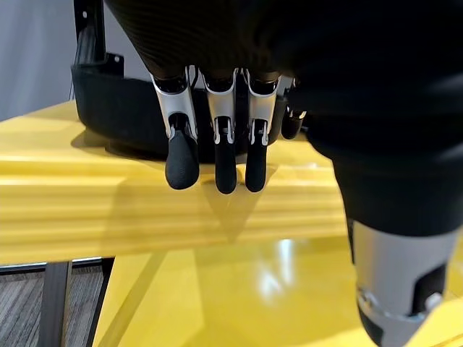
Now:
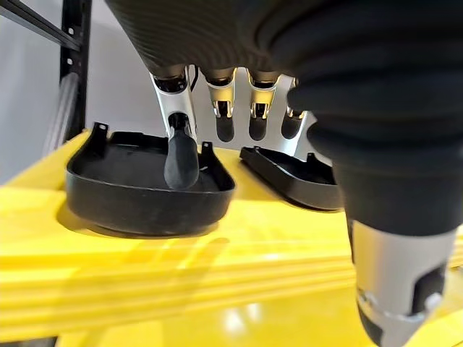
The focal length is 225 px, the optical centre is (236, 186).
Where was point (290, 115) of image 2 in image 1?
on the gripper
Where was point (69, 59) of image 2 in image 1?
[84, 12]
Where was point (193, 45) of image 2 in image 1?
on the gripper
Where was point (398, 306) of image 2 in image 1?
on the gripper
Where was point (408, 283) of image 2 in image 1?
on the gripper
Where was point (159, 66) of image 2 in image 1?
on the gripper
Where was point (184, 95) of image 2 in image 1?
on the gripper
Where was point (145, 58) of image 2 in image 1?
on the gripper
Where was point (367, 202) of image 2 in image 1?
on the gripper
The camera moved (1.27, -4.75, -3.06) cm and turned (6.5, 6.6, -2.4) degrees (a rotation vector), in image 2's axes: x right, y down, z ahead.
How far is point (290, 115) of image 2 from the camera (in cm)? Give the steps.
In image 1: it moves with the camera, so can't triangulate
Depth by eye ≈ 18.5 cm
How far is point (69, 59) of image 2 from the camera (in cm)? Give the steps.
In image 1: (84, 12)
Lens distortion: small
Without the rotation = (84, 12) rotated by (-6.5, -6.6, 2.4) degrees = (65, 31)
Parallax in y = 31 - 59 = -28 px
Pixels from centre = 31 - 186 = -155 px
Depth = (focal length · move down - pixels from centre · move ahead) / parallax = (225 · (-4.75) - (-155) · (-3.06)) / (-28) = (-1068.75 - 474.3) / (-28) = -1543.05 / (-28) = 55.1 cm
